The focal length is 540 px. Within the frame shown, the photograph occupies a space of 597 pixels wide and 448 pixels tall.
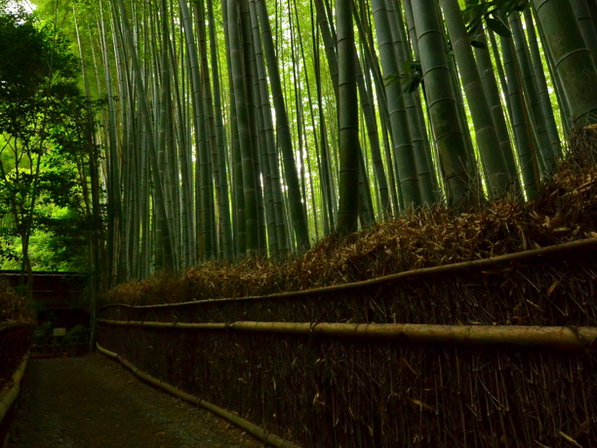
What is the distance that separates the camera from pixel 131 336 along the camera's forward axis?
6.30 m

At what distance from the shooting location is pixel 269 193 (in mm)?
3841

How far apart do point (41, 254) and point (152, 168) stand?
929cm

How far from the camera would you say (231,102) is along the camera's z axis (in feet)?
14.0

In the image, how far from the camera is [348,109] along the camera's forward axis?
2767mm

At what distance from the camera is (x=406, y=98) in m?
3.28

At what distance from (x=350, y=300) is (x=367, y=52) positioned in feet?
9.76

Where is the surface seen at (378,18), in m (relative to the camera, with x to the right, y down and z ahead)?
(0.39, -1.01, 2.66)

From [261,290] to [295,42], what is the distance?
6766 millimetres

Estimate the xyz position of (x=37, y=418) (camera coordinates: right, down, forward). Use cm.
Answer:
(-185, 137, 382)

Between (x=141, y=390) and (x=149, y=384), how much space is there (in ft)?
0.97

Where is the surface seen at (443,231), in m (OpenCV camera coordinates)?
(0.48, 0.02, 1.83)

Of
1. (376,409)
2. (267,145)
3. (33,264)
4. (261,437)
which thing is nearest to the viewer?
(376,409)

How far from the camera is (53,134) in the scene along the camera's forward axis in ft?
29.4

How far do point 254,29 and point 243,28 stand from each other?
0.21 meters

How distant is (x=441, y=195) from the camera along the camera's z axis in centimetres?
213

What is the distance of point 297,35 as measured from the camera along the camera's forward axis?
8593 mm

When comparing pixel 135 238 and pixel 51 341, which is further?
pixel 51 341

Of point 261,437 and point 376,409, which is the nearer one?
point 376,409

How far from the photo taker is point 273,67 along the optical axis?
11.9 ft

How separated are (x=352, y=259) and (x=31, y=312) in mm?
7210

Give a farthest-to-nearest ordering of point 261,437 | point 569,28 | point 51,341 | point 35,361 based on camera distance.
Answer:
point 51,341 > point 35,361 > point 261,437 > point 569,28

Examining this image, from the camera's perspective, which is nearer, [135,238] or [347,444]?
[347,444]
